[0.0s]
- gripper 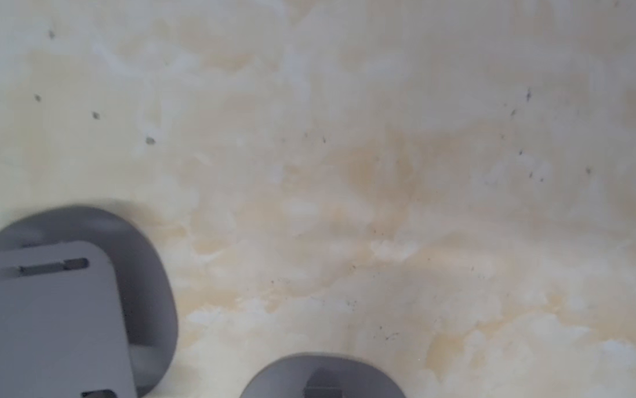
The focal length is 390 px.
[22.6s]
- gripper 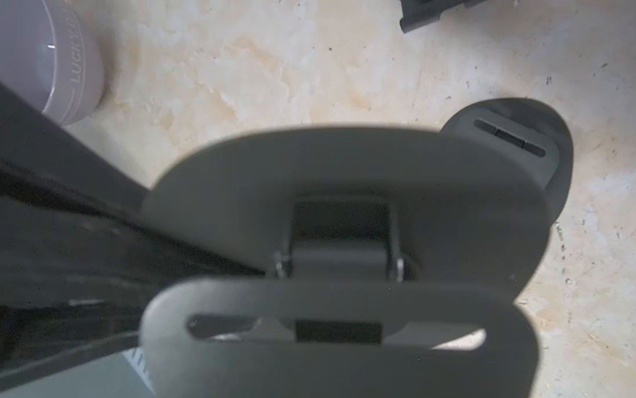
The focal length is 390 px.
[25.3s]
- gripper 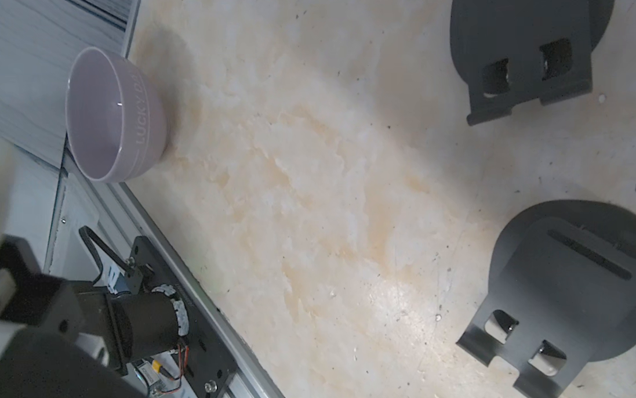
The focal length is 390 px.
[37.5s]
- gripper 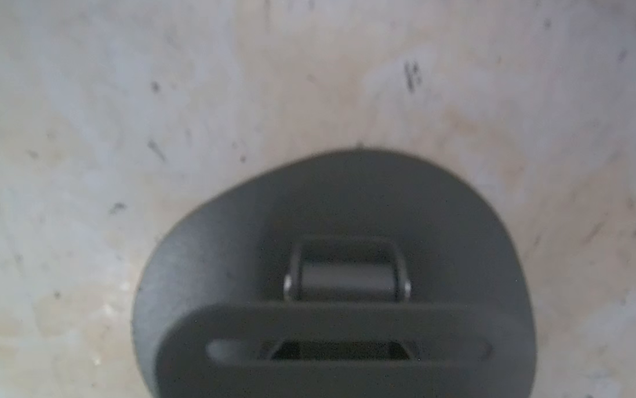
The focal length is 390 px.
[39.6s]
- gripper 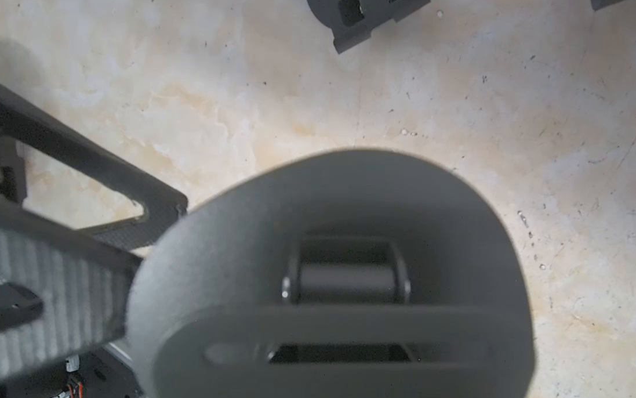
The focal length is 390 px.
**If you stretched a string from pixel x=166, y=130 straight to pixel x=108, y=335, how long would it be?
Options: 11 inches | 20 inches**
11 inches

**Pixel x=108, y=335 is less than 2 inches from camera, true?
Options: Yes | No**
No

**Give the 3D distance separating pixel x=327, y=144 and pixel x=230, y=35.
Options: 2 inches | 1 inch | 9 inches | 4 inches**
4 inches

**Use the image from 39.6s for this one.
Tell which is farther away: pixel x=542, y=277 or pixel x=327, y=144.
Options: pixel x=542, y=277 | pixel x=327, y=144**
pixel x=327, y=144

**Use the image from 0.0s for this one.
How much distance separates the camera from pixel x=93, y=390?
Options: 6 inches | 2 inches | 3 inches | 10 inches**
6 inches

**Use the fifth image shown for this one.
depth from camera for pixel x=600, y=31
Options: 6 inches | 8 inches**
8 inches

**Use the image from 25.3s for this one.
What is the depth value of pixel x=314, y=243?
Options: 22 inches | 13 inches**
13 inches

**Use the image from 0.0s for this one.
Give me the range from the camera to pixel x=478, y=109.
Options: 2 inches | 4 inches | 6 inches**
6 inches

